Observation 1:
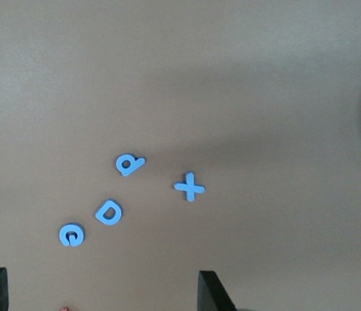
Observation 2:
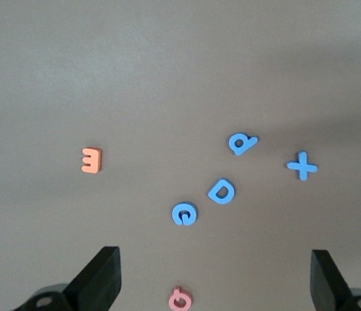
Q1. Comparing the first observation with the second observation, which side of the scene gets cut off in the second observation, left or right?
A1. right

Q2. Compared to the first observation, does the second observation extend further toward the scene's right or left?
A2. left

